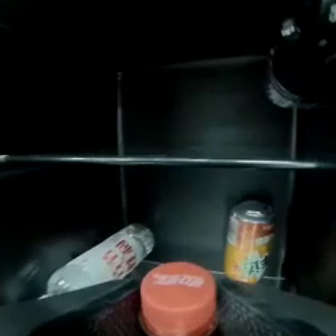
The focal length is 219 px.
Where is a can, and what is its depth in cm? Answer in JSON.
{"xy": [248, 243], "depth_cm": 26.9}
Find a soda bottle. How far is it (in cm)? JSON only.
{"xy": [180, 307], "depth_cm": 7.5}
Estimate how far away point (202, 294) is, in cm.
8.0
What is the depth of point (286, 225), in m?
0.306
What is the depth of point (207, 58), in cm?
29.6
